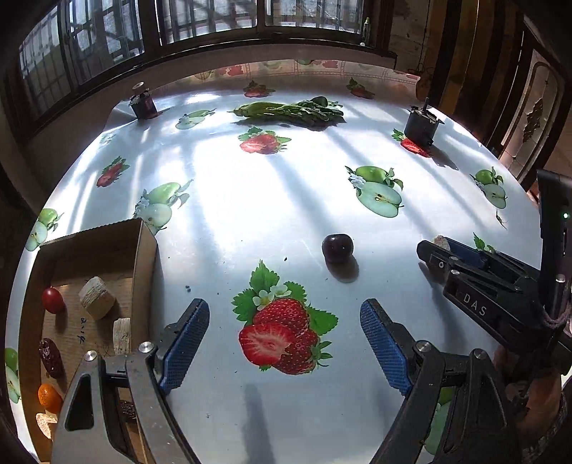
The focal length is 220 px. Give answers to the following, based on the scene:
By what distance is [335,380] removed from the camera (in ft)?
0.44

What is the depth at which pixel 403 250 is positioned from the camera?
19.6 cm

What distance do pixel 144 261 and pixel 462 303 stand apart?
0.24m

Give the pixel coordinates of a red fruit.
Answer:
[53,301]

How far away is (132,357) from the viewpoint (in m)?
0.06

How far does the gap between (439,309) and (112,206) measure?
0.40m

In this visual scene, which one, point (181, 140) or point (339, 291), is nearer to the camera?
point (339, 291)

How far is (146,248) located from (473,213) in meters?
0.40

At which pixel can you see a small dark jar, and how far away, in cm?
(144, 102), 37.9 cm

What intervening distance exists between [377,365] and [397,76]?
0.68 meters

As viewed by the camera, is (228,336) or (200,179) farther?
(200,179)

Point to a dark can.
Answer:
(422, 127)

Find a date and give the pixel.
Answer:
(50,357)

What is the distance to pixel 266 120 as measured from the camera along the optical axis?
34.5 centimetres

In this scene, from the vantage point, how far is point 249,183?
24.5 cm

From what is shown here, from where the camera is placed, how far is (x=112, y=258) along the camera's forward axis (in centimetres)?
18.2

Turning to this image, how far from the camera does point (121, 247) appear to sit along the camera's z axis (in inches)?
7.12

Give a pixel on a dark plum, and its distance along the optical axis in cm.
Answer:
[338, 249], 17.6 cm

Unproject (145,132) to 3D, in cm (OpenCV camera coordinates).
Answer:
(-29.3, -22.6, 35.2)

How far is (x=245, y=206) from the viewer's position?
224 mm

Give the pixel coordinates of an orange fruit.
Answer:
[48,396]

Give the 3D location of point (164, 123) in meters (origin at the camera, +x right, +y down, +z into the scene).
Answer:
(-0.259, -0.251, 0.369)

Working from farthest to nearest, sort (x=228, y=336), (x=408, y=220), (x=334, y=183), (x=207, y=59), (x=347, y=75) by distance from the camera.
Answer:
(x=207, y=59), (x=347, y=75), (x=334, y=183), (x=408, y=220), (x=228, y=336)
